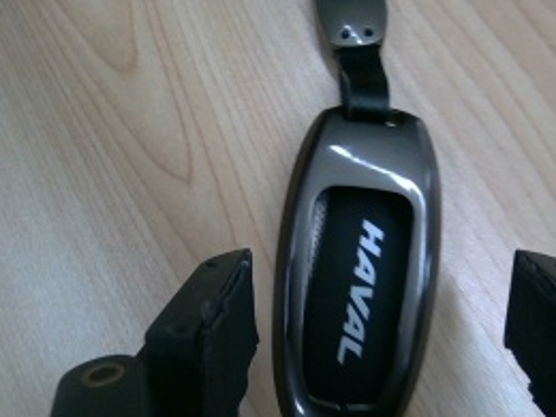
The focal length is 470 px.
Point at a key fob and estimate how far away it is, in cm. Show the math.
Pixel: (360, 238)
Opposite edges: (275, 274), (433, 286)
Apparent size = √((433 − 275)² + (286 − 274)²) = 158 px
Physical size ≈ 4.0 cm
Distance from the camera = focal length × physical size ÷ apparent size = 470 × 4.0 ÷ 158 = 11.9 cm
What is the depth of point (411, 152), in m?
0.12
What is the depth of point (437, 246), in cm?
11.7
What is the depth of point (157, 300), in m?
0.13
